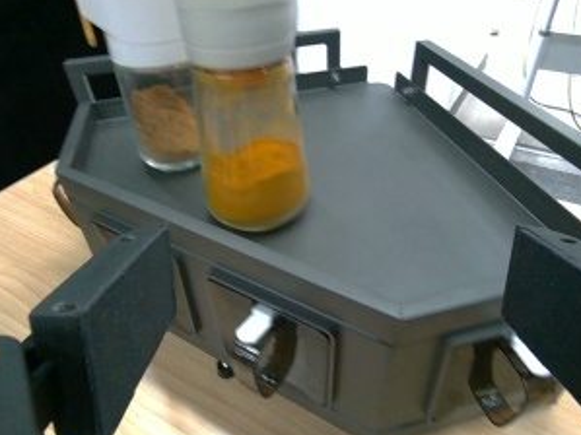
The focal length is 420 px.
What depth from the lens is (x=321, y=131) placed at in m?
0.342

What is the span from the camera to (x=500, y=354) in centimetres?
19.1

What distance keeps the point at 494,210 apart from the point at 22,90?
1.306 metres

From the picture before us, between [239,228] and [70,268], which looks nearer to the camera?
[239,228]

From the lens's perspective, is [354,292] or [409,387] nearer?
[354,292]

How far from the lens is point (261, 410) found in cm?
28.2

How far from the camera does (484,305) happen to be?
0.180m

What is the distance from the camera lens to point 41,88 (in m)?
1.221

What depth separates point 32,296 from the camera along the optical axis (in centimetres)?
39.2

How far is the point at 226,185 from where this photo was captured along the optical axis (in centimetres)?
23.5

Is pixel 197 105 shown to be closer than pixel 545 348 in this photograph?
No

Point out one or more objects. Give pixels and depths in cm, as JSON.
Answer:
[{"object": "brown-powder jar", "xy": [156, 107], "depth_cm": 27.7}, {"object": "dark rack", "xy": [436, 212], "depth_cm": 26.0}, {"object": "orange-powder jar", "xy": [249, 136], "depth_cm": 22.0}]

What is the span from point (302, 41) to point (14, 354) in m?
0.378

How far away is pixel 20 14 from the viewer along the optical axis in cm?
112.2

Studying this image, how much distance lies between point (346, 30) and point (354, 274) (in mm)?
1883

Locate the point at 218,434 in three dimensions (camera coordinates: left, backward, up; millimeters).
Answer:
(46, -271, -140)

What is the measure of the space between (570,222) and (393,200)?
0.100 meters

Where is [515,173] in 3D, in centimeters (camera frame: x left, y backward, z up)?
(-14.4, -26.5, 2.8)
